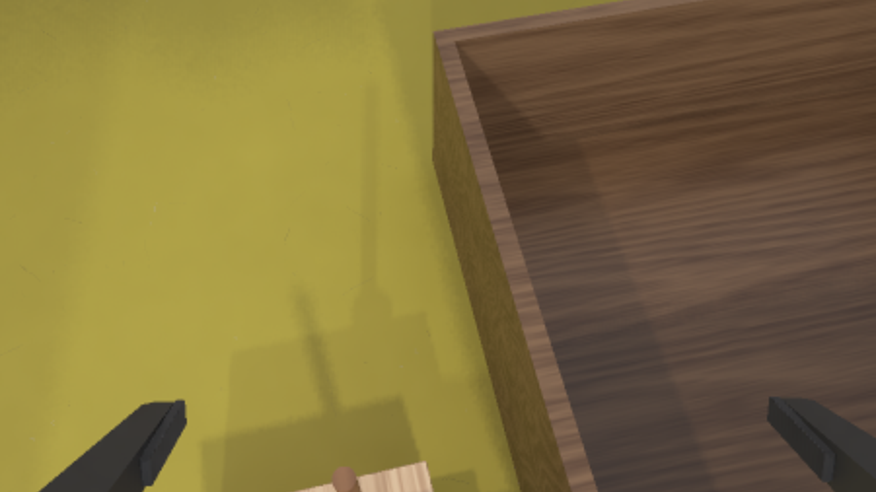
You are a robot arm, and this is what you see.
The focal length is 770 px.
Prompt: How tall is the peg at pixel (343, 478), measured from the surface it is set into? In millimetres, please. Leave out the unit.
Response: 68

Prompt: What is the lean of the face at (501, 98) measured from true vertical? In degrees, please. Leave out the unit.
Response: 0

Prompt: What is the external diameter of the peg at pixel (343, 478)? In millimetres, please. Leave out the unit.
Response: 9

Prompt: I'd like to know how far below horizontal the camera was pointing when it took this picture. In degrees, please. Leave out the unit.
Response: 62

